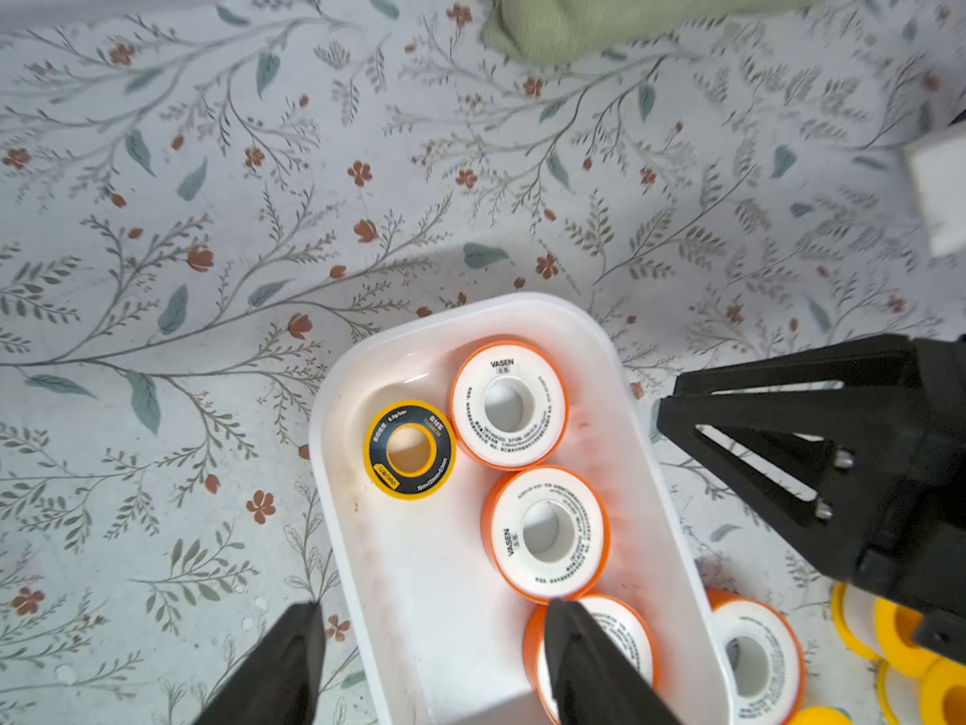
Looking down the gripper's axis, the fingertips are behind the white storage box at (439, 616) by 10.2 cm.
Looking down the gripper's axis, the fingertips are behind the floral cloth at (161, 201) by 22.7 cm.
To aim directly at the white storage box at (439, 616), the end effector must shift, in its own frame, down.
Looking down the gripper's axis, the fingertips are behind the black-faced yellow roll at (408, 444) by 15.2 cm.
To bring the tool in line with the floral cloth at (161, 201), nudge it left.
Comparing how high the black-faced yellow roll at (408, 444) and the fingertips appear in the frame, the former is higher.
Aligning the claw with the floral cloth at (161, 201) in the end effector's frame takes 17.8 cm to the left and 6.0 cm up.
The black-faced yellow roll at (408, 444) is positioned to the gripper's left.
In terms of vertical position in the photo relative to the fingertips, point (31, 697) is further down.
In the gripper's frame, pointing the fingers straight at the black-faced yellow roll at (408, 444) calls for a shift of 2.2 cm to the left and 6.0 cm down.
